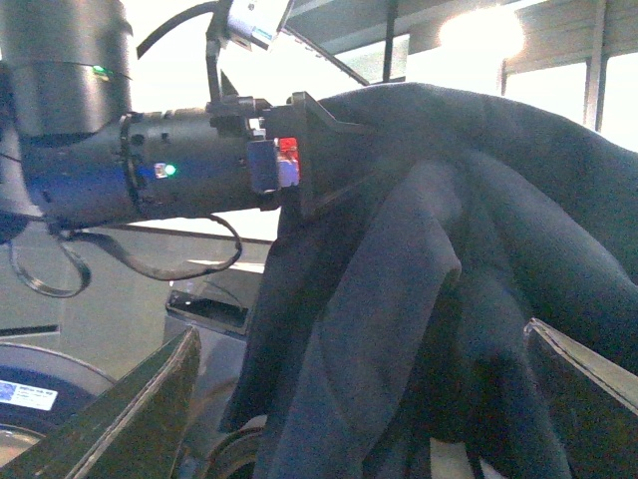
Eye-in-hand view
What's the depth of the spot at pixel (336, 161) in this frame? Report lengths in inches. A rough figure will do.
Roughly 8 inches from the viewpoint.

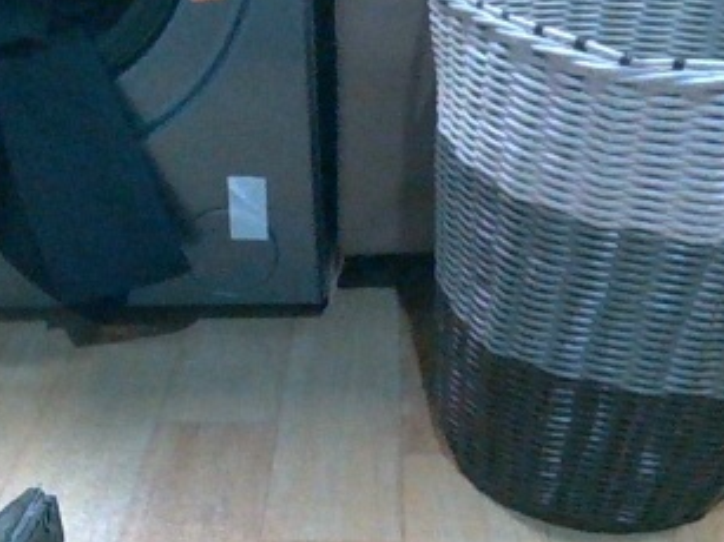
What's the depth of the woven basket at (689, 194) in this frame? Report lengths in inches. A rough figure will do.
Roughly 26 inches from the viewpoint.

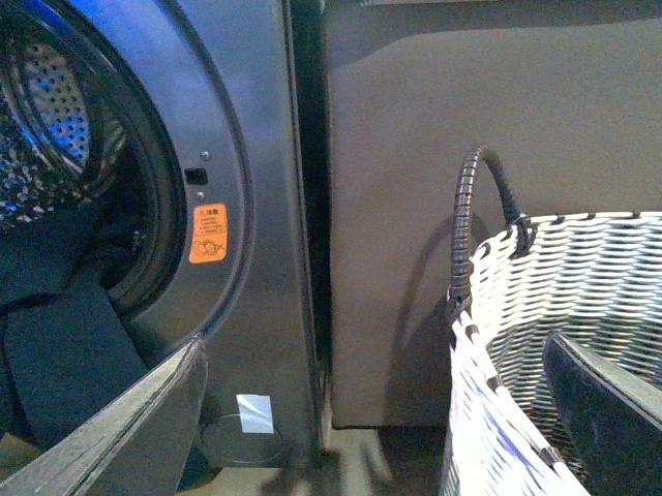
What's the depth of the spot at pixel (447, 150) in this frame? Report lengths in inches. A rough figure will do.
Roughly 14 inches from the viewpoint.

